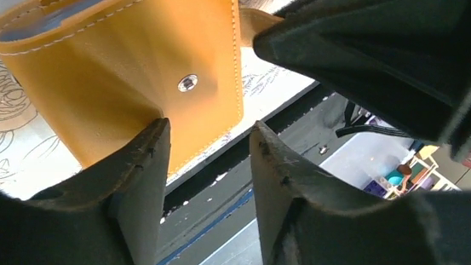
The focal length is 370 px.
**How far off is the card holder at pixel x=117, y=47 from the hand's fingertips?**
Distance is 55 millimetres.

